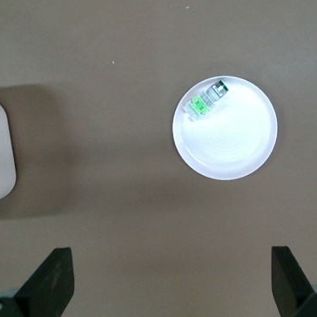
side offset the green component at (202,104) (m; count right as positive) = +0.029
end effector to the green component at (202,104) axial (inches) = 16.9
